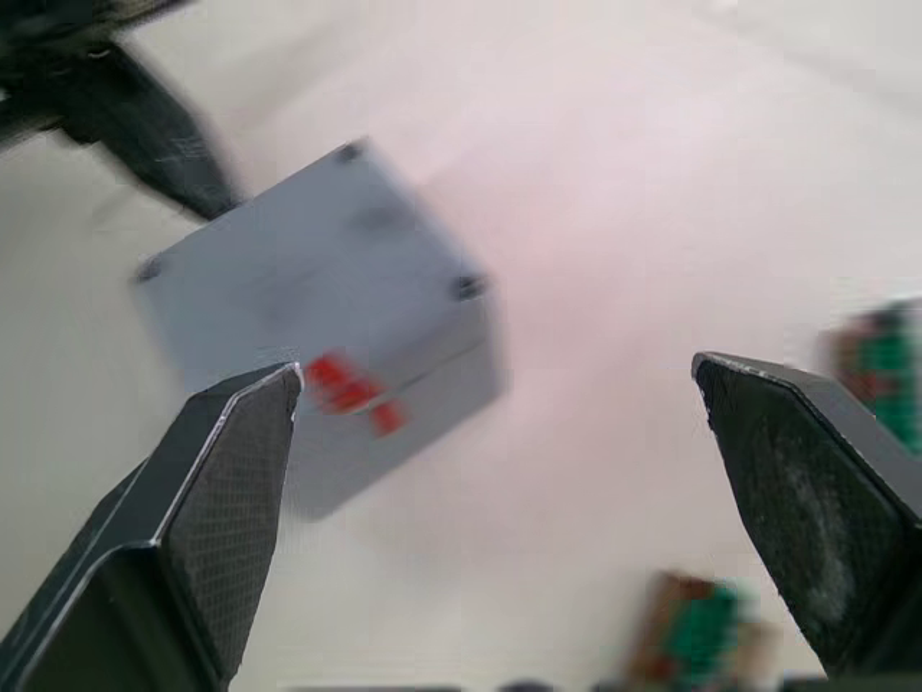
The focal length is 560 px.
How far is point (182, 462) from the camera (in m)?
0.064
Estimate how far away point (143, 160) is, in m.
0.155
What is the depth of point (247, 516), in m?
0.075
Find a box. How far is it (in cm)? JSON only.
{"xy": [332, 267], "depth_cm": 14.2}
